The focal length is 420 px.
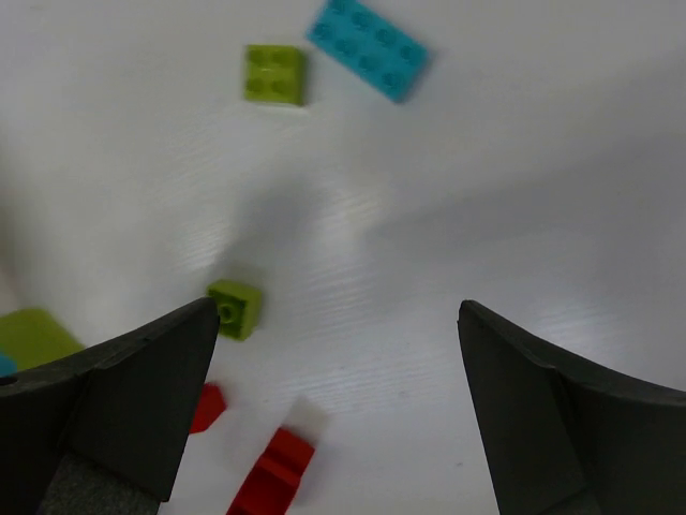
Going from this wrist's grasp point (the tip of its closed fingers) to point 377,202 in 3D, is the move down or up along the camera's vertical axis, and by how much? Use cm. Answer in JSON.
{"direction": "up", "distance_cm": 5.2}

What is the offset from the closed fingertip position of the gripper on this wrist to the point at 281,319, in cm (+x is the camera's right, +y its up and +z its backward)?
(-4.3, -2.5, -14.1)

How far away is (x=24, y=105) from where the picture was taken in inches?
11.87

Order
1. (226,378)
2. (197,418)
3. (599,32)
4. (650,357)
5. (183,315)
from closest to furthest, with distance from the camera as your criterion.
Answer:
(183,315)
(599,32)
(650,357)
(197,418)
(226,378)

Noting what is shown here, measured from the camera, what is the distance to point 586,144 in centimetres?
23.4

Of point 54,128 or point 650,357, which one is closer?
point 650,357

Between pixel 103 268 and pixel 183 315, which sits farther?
pixel 103 268

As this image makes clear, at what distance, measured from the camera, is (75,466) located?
0.245 feet

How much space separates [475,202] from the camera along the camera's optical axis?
251mm

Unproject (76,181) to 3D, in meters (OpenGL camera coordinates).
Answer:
(-0.201, 0.053, -0.304)

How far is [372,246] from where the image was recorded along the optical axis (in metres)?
0.268

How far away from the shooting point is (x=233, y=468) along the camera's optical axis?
32.2 cm

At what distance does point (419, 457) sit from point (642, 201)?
0.699ft

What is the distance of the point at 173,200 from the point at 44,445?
24.6 cm

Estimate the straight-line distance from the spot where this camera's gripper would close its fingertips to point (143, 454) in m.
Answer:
0.073

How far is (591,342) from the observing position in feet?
0.827

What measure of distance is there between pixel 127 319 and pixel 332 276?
166mm

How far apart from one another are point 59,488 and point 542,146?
0.252m

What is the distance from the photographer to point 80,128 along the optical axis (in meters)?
0.295

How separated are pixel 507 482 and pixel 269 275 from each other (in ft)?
0.694

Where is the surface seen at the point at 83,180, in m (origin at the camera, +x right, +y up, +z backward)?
(-0.196, 0.054, -0.303)

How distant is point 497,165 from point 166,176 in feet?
0.714

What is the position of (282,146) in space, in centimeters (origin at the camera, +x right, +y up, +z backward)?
(-4.5, 6.9, -26.9)

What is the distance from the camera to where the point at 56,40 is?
0.942ft

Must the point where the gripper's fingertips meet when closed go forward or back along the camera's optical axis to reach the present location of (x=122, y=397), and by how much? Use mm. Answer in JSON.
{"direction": "back", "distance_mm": 60}

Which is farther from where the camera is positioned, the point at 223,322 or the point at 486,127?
the point at 223,322

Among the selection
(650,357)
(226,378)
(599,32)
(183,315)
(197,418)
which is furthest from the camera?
(226,378)
